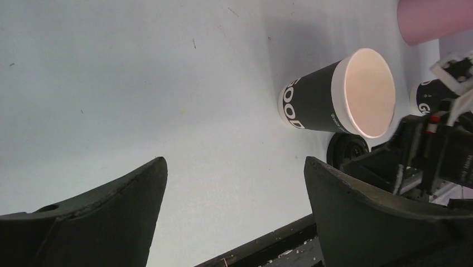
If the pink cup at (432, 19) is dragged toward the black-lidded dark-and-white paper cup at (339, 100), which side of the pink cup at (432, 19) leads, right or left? Left
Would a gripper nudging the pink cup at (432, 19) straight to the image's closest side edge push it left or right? Right
